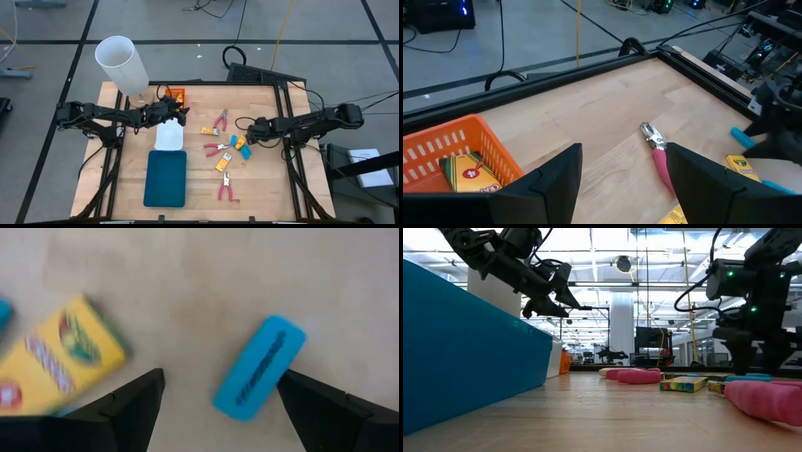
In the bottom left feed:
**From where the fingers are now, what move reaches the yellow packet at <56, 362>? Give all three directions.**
8.2 cm left; 1.1 cm up; 0.7 cm back

